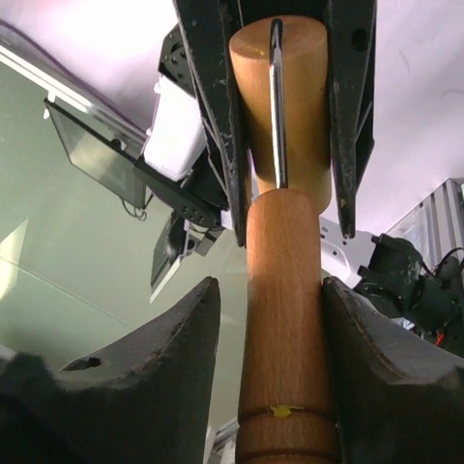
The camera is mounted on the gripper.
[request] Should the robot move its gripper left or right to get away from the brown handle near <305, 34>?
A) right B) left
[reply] B
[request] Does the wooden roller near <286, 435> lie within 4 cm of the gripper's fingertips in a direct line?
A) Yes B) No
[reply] B
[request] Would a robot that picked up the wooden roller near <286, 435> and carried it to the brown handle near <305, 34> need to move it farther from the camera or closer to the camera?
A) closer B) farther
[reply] B
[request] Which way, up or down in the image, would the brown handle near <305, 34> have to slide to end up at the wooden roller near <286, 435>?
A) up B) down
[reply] B
